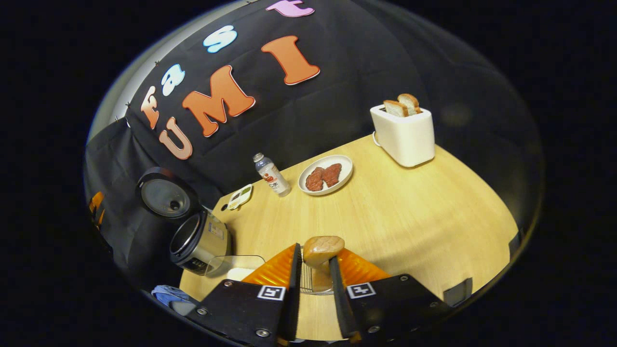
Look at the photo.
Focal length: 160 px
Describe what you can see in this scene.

A gripper with orange fingers reaches over a light wooden table set up against black cloth. On the table are a white appliance with bread in it, a round plate of dark reddish-brown patties, a small bottle and a pot-like appliance with its lid open. Colourful letters hang on the cloth behind.

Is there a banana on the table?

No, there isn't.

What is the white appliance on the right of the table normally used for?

Toasting bread.

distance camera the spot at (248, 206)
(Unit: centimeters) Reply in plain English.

63.3 cm from the camera.

